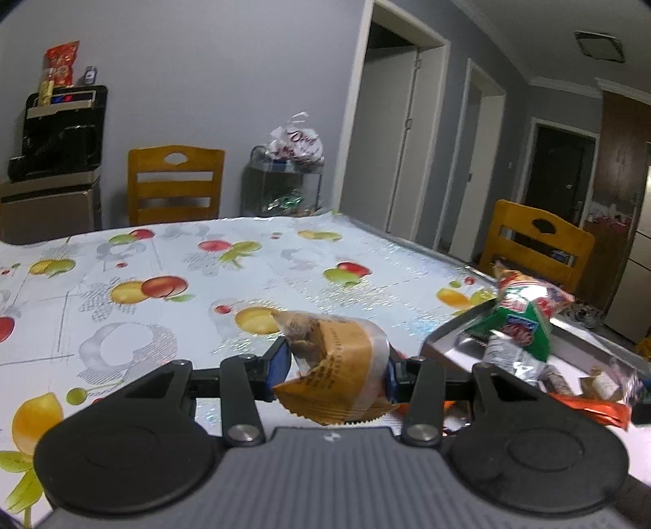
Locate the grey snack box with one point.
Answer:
(447,346)

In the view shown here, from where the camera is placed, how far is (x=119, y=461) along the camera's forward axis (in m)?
0.041

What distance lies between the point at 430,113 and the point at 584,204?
7.600 ft

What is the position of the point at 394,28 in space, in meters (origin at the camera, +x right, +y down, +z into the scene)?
(0.493, -1.897, 1.741)

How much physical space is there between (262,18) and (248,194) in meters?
0.953

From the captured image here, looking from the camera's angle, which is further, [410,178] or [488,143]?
[488,143]

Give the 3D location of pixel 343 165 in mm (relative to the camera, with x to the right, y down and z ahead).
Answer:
(80, -660, 1785)

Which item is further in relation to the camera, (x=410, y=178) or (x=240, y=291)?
(x=410, y=178)

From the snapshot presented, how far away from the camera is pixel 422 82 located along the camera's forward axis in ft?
6.775

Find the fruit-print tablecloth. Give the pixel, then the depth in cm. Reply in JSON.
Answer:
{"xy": [203, 293], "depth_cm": 33.5}

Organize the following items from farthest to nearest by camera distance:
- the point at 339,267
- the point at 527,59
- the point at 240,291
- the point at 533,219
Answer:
the point at 527,59 → the point at 533,219 → the point at 339,267 → the point at 240,291

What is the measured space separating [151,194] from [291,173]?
0.700 meters

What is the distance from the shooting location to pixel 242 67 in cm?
116.1

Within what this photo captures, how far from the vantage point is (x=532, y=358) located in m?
0.226

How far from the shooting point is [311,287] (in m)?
0.395

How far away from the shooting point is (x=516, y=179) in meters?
3.315

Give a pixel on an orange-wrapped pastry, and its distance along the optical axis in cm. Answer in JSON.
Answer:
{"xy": [337, 366], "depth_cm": 10.6}

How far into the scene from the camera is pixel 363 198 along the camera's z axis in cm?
272.2

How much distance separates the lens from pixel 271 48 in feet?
3.910

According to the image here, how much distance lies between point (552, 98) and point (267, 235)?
4217 millimetres
